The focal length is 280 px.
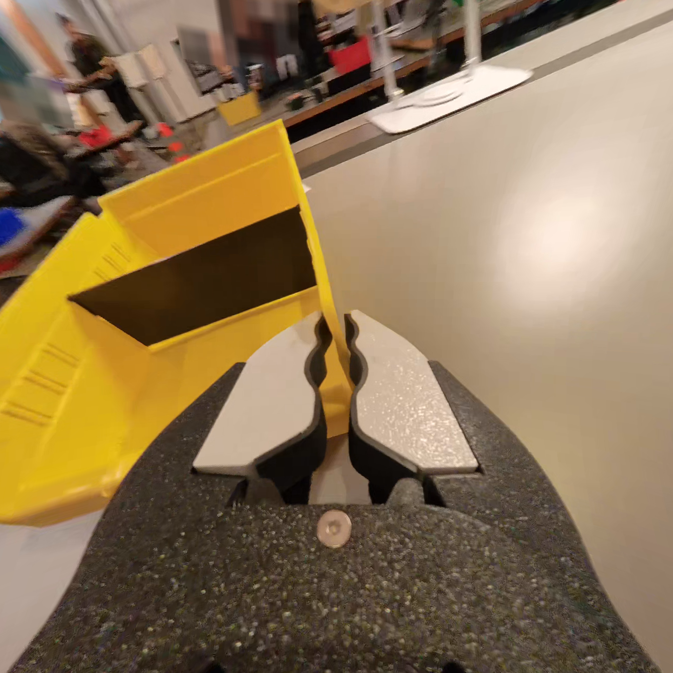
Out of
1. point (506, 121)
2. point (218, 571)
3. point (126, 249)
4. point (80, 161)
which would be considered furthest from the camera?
point (80, 161)

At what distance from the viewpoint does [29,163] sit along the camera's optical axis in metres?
2.616

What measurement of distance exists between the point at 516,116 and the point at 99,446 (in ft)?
1.873

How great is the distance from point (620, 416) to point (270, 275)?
241mm

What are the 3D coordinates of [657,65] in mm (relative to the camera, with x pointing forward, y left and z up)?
(350, -397, 336)

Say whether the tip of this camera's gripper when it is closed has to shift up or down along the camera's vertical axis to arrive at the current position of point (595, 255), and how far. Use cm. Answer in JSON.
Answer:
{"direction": "up", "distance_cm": 5.0}

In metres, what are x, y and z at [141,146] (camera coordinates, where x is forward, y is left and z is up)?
(3.234, 2.238, 2.178)

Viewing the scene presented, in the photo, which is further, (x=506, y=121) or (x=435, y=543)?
(x=506, y=121)

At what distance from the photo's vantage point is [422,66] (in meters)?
1.359

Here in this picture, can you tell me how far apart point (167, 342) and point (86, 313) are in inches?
2.45

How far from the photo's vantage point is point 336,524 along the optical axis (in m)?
0.052

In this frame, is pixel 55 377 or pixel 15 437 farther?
pixel 55 377

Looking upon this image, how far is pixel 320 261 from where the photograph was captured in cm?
13.1

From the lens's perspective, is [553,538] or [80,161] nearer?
[553,538]

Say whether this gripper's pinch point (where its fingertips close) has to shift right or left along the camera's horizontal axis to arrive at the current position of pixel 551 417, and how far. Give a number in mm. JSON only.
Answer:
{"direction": "right", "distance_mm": 117}

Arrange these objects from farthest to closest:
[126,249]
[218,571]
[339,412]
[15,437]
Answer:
[126,249], [15,437], [339,412], [218,571]

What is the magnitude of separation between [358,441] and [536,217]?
0.920 ft

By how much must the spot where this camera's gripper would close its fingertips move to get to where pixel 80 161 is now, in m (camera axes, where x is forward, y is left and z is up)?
(2.866, 2.725, 1.860)

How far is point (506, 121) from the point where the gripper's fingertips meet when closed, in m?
0.419

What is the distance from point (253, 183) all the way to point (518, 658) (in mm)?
351

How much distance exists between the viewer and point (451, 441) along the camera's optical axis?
69 mm

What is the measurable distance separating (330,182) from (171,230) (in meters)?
0.227

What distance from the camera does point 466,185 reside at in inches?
12.15

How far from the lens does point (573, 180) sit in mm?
264

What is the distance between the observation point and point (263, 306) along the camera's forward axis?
0.856 ft

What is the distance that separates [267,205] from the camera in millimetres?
317

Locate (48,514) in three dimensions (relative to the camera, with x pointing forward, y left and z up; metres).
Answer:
(0.149, 0.152, -0.094)
